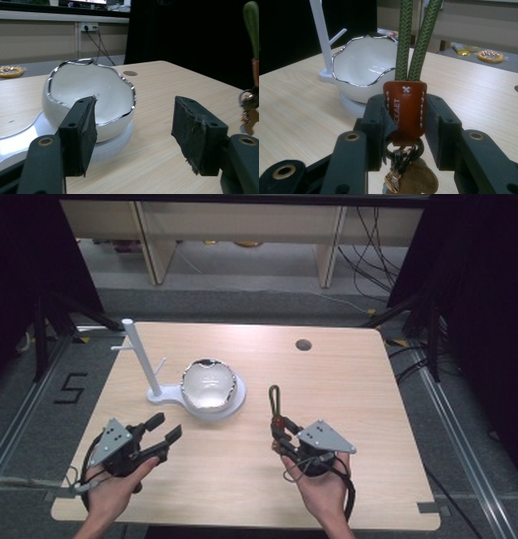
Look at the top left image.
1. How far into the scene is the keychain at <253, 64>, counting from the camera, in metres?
0.228 metres
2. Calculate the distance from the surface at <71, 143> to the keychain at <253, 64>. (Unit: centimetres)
24.6 centimetres
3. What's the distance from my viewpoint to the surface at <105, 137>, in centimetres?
23.1 centimetres
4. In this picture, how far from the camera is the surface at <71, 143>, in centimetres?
7.1 centimetres
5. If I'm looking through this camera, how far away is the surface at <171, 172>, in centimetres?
24.7 centimetres
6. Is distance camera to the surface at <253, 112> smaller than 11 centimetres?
no
